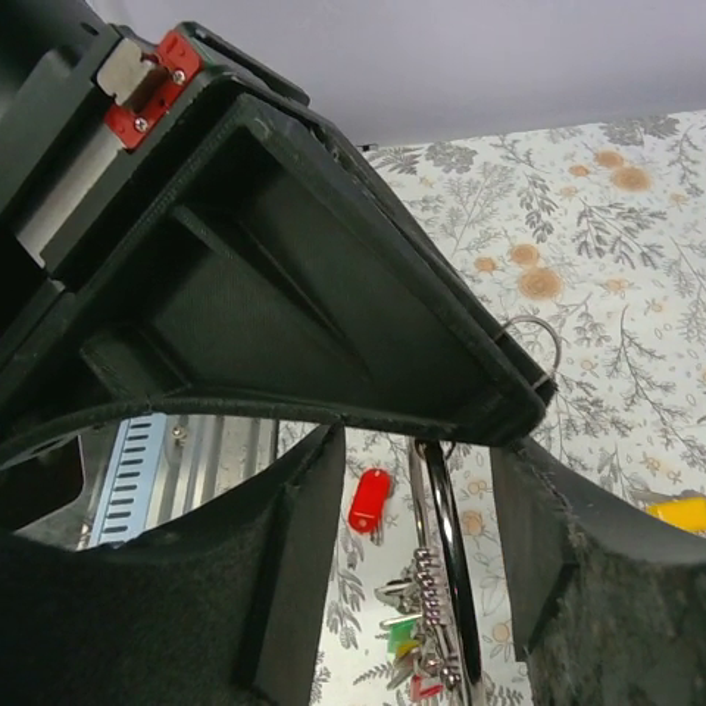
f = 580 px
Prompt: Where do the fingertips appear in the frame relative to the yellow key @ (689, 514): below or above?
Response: above

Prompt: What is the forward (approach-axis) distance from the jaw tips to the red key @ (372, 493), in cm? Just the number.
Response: 10.9

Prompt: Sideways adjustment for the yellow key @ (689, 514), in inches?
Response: right 7.0

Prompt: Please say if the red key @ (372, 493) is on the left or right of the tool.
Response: left

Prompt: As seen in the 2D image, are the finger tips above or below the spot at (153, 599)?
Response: above

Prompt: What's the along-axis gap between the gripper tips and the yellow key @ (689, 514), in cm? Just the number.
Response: 8.5

